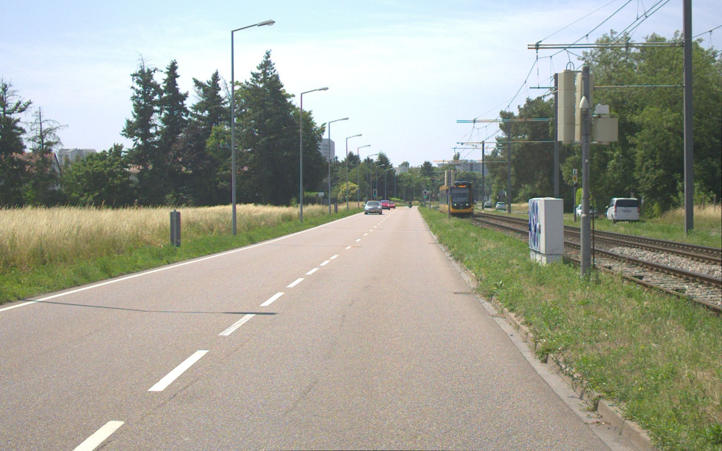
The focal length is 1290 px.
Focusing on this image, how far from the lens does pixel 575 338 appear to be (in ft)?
42.1

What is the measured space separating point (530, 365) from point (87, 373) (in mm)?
4231

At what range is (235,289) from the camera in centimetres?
2284

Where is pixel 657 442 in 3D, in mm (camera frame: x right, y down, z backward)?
(1833, 1348, -7903)

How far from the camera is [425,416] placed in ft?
31.0

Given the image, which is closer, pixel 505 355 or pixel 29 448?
pixel 29 448

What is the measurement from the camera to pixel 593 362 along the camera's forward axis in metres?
11.1

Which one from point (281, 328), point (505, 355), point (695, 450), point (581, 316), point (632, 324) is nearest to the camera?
point (695, 450)

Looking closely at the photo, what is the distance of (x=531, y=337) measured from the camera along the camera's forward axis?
15158mm

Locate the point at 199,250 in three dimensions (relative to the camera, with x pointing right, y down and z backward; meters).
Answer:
(-4.63, 0.84, -37.44)

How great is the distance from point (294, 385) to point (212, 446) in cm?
283

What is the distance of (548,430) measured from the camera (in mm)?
8818

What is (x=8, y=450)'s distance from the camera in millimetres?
7980

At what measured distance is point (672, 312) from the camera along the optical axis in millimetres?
13929

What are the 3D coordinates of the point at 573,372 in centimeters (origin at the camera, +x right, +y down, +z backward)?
(173, 121, -1038)

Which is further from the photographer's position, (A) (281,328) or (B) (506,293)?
(B) (506,293)

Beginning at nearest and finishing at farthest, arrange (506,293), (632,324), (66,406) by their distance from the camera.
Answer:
(66,406)
(632,324)
(506,293)

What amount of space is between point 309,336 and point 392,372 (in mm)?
3160

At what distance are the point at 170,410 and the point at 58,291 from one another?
42.2 feet

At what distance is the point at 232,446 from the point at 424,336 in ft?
23.5

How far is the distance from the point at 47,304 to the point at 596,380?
36.5 ft

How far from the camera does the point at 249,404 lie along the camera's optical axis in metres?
9.93

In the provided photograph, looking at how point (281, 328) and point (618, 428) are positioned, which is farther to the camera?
point (281, 328)
